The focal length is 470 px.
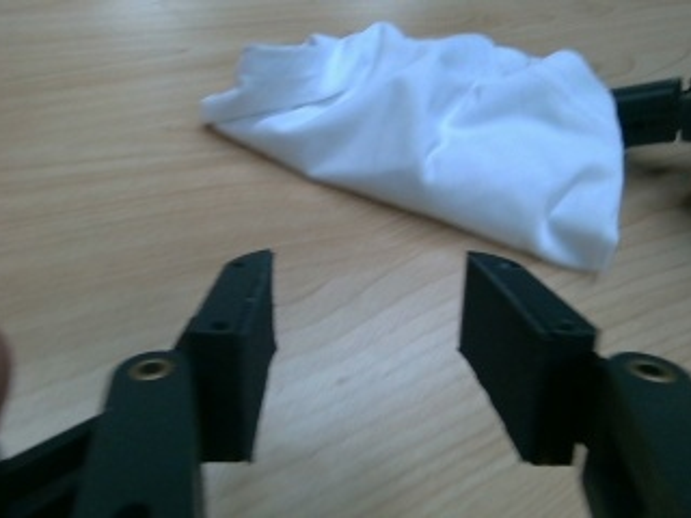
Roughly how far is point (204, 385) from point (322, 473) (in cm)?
7.5

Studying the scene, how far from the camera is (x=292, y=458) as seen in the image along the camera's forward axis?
0.134 m

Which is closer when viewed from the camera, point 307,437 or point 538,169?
point 307,437

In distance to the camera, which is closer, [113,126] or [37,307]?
[37,307]

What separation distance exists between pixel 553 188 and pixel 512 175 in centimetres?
1.6

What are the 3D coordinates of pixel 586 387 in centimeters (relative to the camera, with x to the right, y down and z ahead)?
(3.7, 2.0, 7.3)

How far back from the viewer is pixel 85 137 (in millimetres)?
190

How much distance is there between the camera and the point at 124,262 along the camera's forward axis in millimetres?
160

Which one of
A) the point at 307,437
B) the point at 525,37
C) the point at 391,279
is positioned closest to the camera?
the point at 307,437

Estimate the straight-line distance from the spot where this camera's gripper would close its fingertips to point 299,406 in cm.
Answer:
5.2

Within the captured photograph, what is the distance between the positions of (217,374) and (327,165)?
13.8 cm

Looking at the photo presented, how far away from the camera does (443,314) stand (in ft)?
0.567

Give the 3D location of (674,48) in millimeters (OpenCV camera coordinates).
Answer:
(239, -153, 347)

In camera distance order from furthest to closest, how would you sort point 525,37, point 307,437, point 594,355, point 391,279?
point 525,37 > point 391,279 > point 307,437 > point 594,355

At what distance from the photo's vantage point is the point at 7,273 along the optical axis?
0.490 feet

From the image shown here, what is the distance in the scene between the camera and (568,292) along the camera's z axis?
0.625 ft

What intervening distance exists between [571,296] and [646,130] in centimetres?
9.5

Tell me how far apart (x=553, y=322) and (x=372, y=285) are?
4.04 inches

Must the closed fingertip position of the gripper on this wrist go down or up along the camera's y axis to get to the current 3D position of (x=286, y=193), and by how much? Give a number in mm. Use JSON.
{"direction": "up", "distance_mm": 35}

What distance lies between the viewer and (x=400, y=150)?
0.186m

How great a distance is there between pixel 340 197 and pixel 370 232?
0.069ft

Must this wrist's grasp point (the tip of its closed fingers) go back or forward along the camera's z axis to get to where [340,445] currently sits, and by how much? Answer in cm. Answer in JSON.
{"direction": "forward", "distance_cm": 2.5}

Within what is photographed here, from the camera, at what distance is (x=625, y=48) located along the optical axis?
1.090 feet

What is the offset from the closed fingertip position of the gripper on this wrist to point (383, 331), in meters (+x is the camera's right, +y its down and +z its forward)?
(0.008, 0.018, 0.050)

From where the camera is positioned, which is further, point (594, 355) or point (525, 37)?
point (525, 37)

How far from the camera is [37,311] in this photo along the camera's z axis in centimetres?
14.4

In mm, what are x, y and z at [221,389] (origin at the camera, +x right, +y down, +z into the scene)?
(-19, 20, 72)
